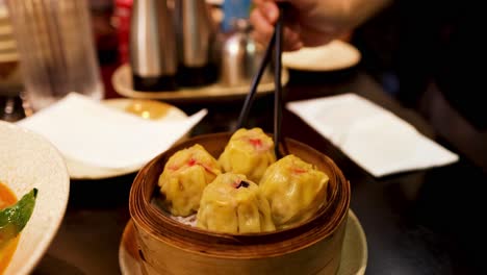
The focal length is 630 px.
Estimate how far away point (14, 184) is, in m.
0.441
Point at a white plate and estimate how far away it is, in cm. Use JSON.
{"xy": [186, 92], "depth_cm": 79.6}
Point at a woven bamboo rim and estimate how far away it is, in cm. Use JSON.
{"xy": [227, 241], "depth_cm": 40.5}
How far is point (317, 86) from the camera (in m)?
0.849
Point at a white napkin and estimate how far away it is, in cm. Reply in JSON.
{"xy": [105, 132], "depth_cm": 65.4}
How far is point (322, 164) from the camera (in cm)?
48.4
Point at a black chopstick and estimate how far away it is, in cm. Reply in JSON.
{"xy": [277, 81], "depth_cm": 50.1}
